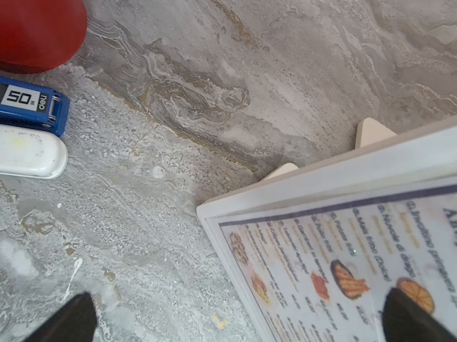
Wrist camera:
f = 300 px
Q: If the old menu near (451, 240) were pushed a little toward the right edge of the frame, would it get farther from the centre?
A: yes
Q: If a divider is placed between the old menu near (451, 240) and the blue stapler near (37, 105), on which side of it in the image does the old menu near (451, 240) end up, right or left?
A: right
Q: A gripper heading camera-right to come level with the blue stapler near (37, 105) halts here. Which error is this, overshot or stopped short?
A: overshot
